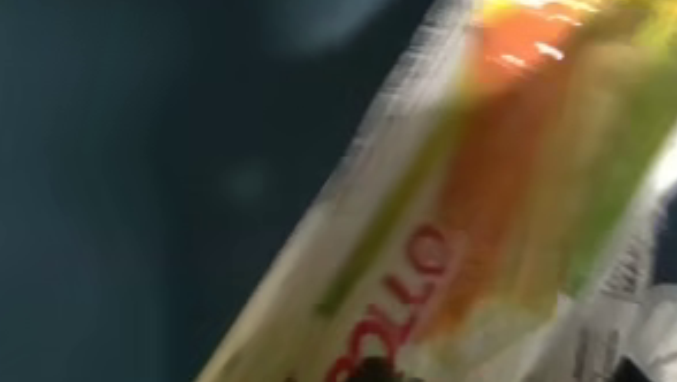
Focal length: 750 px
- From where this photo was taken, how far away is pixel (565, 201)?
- 0.078 meters
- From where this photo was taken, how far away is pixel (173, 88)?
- 0.112 meters
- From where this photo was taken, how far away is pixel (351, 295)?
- 0.092 meters
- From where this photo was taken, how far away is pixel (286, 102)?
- 0.118 meters
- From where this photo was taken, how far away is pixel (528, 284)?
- 0.077 meters
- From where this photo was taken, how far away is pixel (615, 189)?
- 0.075 meters
